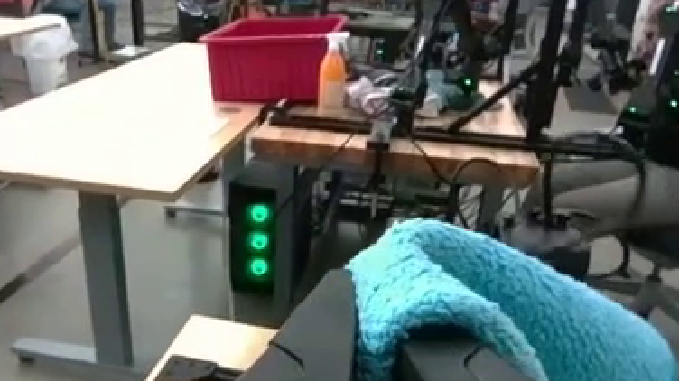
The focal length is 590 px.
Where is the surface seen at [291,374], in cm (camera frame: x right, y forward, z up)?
(-0.6, 6.6, -2.1)

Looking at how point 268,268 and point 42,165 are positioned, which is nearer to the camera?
point 42,165

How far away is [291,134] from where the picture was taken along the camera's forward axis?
1.644 metres

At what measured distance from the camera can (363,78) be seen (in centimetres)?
178.7

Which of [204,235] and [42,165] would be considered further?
[204,235]

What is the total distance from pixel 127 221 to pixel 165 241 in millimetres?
288

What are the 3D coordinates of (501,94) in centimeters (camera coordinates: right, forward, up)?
(46.8, 173.5, 27.9)

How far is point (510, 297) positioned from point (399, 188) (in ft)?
8.836

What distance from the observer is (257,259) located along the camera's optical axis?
7.207ft

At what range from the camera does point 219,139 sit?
1.564m

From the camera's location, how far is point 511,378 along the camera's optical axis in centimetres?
6.7

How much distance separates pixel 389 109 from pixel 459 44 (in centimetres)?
31.5

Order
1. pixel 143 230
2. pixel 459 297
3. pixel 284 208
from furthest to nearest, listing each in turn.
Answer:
pixel 143 230 > pixel 284 208 > pixel 459 297

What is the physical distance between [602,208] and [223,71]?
1.198 metres

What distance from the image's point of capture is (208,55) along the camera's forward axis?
6.215ft

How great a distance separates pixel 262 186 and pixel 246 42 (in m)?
0.524

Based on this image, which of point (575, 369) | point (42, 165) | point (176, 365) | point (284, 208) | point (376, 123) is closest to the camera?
point (575, 369)

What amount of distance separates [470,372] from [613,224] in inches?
64.20

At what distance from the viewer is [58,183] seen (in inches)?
50.10

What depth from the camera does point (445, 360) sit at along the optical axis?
71 millimetres

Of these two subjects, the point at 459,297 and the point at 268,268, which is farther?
the point at 268,268

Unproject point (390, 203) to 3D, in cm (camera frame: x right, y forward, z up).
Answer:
(23.9, 279.0, -6.0)

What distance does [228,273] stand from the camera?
97.45 inches
